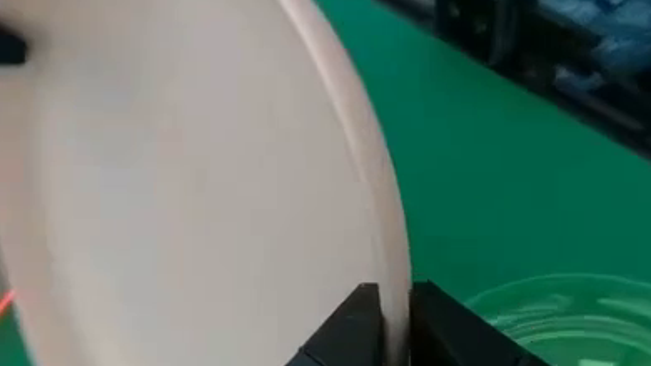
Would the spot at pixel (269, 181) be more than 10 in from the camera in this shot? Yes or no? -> no
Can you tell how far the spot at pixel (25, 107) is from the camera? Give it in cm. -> It's roughly 19.1 cm from the lens.
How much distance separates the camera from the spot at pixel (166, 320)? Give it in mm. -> It's roughly 162 mm from the lens.
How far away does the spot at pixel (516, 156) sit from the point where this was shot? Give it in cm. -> About 23.9 cm from the camera.
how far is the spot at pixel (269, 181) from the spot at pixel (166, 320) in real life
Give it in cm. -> It's about 6.4 cm.
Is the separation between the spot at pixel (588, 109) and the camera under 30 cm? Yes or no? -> yes
